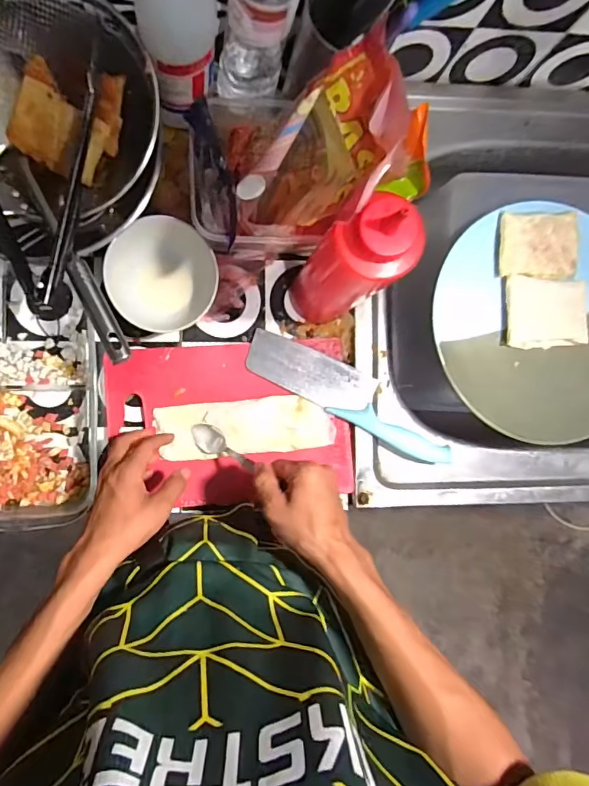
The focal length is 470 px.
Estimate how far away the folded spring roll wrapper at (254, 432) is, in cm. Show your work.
Edge pixels: (157, 431), (329, 416)
Actual span ≈ 20.1 cm
Span in the image = sqrt((329 - 157)^2 + (431 - 416)^2) = 173 px
Depth = focal length * actual span / span in the image = 470 * 20.1 / 173 = 54.6 cm
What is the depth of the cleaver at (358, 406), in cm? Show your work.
Edge pixels: (251, 341), (451, 453)
Actual span ≈ 26.5 cm
Span in the image = sqrt((451 - 251)^2 + (453 - 341)^2) = 229 px
Depth = focal length * actual span / span in the image = 470 * 26.5 / 229 = 54.4 cm
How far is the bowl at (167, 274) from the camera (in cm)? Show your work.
Edge pixels: (158, 214), (158, 334)
Actual span ≈ 13.1 cm
Span in the image = 334 - 214 = 120 px
Depth = focal length * actual span / span in the image = 470 * 13.1 / 120 = 51.3 cm
